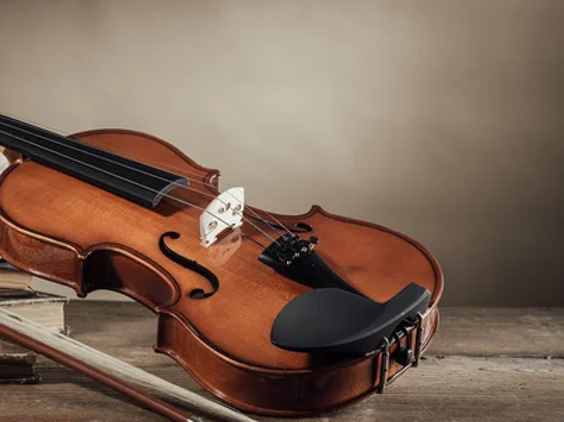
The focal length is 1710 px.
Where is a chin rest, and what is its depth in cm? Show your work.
Position in the image: (344, 320)
Endpoints: (272, 333), (426, 306)
Span in the image = √((426 - 272)² + (333 - 306)²) = 156 px
Physical span ≈ 10.3 cm
Depth = focal length · physical span / span in the image = 1710 · 10.3 / 156 = 112.9 cm
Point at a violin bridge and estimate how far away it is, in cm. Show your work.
Position in the image: (221, 215)
Endpoints: (202, 243), (242, 187)
Span in the image = √((242 - 202)² + (243 - 187)²) = 69 px
Physical span ≈ 5.1 cm
Depth = focal length · physical span / span in the image = 1710 · 5.1 / 69 = 126.4 cm
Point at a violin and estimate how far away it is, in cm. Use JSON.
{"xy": [189, 253], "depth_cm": 123.6}
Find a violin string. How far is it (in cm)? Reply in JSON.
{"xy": [100, 169], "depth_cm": 131.2}
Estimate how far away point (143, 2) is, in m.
1.624
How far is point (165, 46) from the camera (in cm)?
163.8
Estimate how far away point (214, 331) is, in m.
1.157
